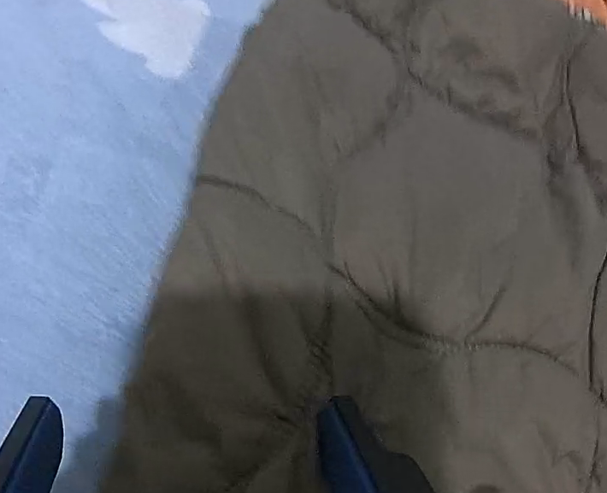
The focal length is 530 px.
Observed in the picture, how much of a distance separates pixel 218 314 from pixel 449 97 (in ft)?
0.406

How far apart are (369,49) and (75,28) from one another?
0.517 feet

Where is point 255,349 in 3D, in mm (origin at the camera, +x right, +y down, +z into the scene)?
(-11, 25, 125)

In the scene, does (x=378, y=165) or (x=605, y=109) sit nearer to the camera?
(x=378, y=165)

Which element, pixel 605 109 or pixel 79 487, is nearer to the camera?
pixel 79 487

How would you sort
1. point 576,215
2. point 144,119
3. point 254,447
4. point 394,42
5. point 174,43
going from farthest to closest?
1. point 174,43
2. point 144,119
3. point 394,42
4. point 576,215
5. point 254,447

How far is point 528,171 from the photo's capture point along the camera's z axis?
0.181 metres

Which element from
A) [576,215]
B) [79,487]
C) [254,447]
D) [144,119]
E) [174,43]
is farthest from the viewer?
[174,43]

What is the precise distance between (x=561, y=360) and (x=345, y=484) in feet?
0.288

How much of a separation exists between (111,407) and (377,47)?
16.0 centimetres

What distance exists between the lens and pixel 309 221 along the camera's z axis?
146 mm

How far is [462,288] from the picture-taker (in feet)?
0.486

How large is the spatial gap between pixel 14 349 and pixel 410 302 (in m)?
0.128

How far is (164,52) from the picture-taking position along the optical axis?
0.843ft

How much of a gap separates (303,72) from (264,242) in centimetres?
6.4

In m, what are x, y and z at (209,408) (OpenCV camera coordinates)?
(-0.021, 0.038, 0.117)

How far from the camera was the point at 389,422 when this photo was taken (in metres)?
0.129

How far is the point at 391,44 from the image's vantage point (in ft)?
0.629

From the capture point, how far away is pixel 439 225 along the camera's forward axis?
15.7cm

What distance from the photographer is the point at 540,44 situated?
20.1cm

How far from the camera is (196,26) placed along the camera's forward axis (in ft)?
0.919

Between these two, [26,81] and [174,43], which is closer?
[26,81]

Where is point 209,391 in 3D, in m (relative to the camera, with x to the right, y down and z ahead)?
(-0.021, 0.034, 0.118)
